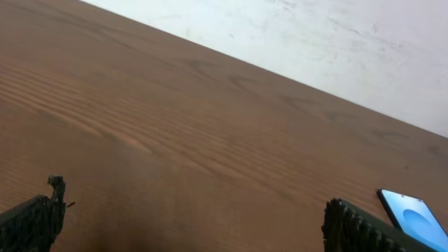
<question>I need to know whether the phone is less than 0.2 metres from the hand's fingertips. Reply YES or NO.</question>
<answer>NO</answer>
